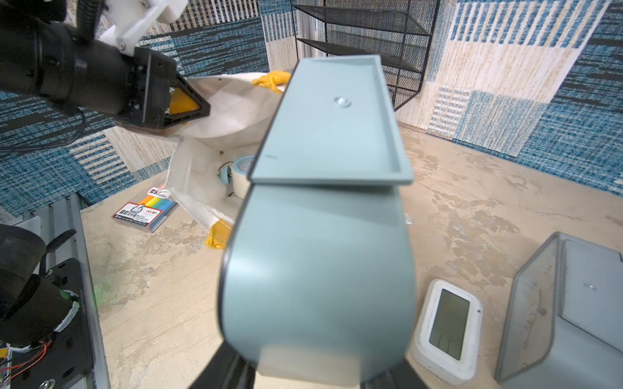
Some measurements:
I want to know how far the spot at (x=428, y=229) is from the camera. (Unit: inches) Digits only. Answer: 14.3
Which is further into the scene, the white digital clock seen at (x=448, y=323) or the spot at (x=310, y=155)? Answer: white digital clock seen at (x=448, y=323)
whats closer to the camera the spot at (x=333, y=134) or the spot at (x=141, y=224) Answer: spot at (x=333, y=134)
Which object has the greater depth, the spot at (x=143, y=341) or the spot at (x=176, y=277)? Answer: spot at (x=176, y=277)
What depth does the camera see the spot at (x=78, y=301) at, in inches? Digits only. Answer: 12.4
